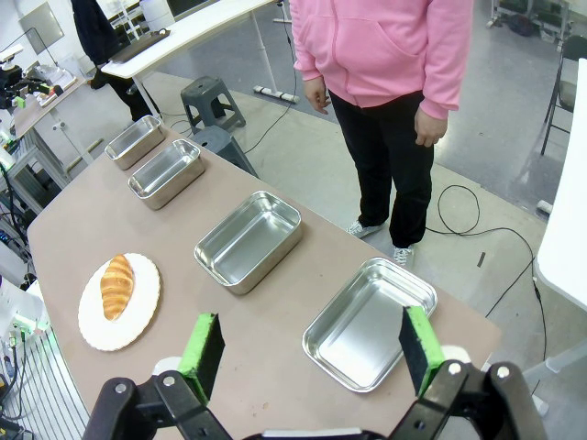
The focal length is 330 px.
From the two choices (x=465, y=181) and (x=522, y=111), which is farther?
(x=522, y=111)

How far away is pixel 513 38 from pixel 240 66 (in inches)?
120.73

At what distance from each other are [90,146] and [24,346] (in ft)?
9.279

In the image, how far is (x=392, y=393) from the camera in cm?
41.3

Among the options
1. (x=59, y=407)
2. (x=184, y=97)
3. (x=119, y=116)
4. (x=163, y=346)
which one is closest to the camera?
(x=163, y=346)

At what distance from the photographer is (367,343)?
1.536 feet

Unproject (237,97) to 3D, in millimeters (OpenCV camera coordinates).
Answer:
(-517, -1187, 2819)

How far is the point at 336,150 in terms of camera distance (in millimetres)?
2090

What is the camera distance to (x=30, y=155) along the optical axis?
1.665 meters

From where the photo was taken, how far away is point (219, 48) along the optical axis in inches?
148.00

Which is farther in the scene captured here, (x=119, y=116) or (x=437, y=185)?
(x=119, y=116)

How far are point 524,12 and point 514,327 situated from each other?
410.2 cm

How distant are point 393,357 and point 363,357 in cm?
4.6

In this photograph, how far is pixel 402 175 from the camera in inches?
43.21

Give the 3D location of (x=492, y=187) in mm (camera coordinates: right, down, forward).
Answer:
(1110, -226, 1608)

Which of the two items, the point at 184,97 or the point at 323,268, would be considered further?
the point at 184,97

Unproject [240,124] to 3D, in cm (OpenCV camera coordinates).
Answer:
(-42.3, -82.6, 251.8)

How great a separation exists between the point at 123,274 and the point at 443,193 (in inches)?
62.83

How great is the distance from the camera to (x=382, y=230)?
5.321ft

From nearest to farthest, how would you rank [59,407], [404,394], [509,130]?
[404,394], [59,407], [509,130]

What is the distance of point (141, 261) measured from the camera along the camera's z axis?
645mm

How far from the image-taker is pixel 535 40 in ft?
8.358

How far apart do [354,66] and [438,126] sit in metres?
0.250
